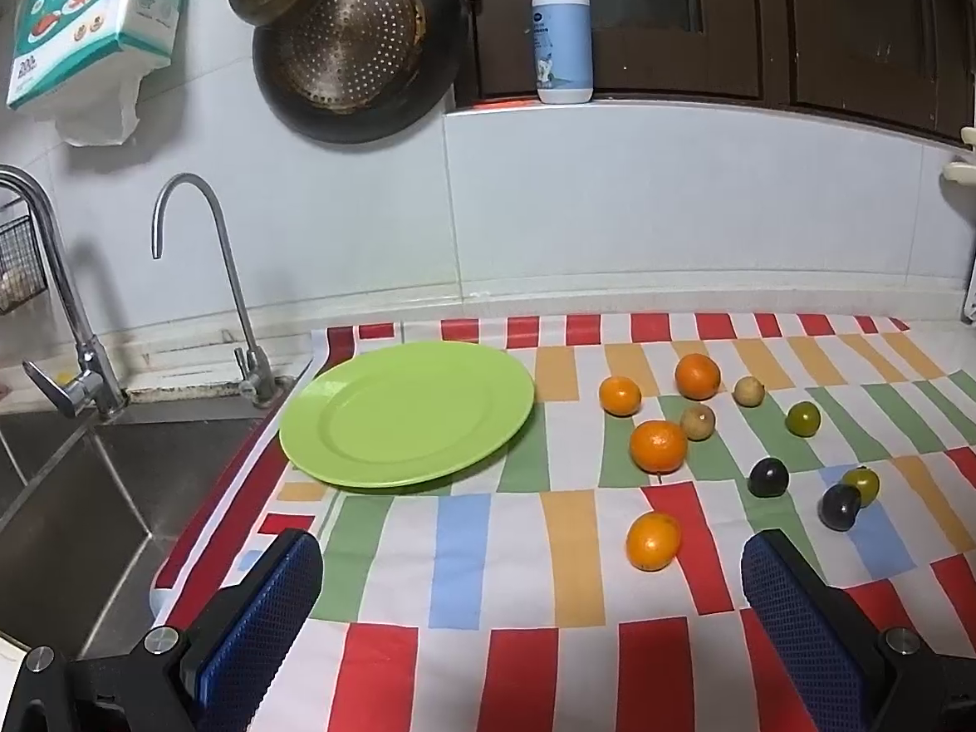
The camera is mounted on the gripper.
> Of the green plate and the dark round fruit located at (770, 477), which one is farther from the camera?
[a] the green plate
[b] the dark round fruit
[a]
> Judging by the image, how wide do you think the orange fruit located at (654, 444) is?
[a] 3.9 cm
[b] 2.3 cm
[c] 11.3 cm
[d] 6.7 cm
[a]
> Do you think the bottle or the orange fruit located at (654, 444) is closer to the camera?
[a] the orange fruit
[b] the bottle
[a]
